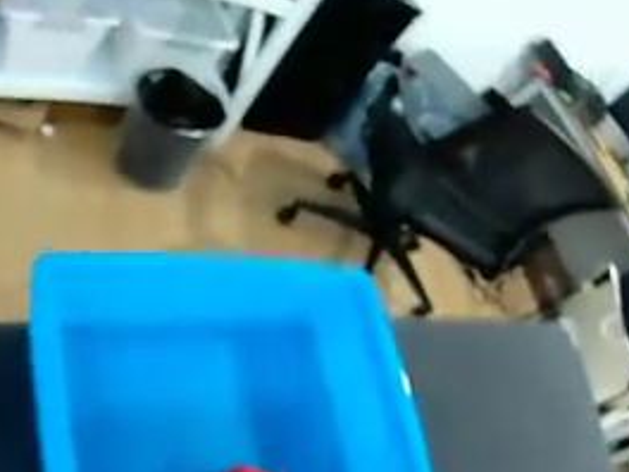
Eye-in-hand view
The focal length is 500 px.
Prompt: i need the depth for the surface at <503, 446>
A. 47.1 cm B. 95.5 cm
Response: A

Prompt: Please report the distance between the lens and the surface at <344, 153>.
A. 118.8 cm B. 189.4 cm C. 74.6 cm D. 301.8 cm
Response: B

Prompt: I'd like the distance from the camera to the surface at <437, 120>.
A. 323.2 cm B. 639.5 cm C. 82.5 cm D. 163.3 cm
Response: D

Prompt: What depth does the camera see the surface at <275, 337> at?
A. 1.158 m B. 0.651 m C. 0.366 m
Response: C

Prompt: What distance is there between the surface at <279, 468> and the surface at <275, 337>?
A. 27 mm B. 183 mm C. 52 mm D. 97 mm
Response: D

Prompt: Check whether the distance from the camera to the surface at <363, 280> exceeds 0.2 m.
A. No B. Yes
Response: B

